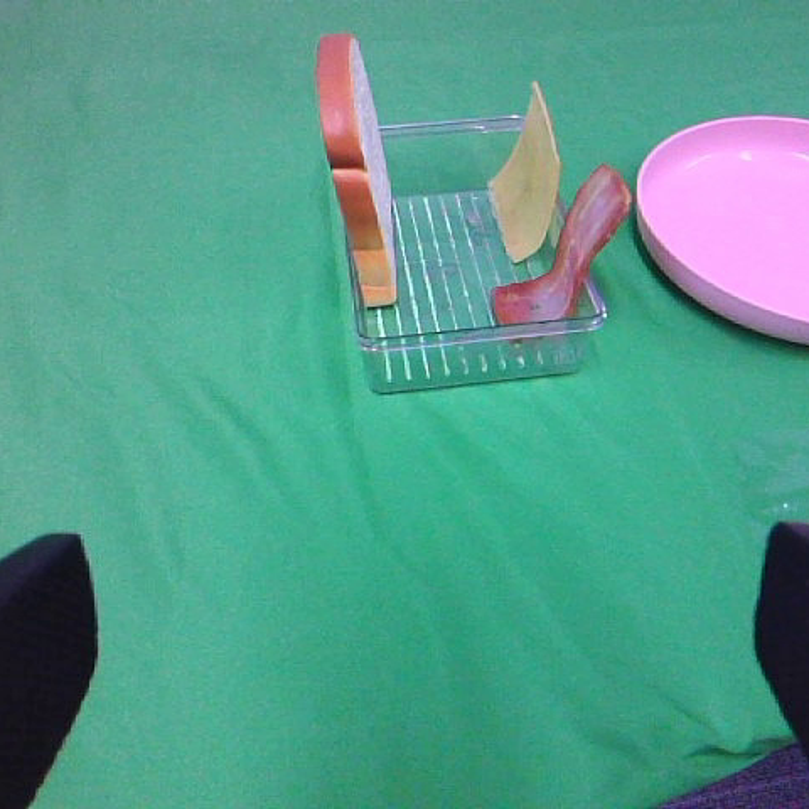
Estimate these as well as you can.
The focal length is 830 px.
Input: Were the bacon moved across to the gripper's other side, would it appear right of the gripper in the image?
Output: No.
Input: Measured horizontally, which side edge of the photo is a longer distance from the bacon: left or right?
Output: Left.
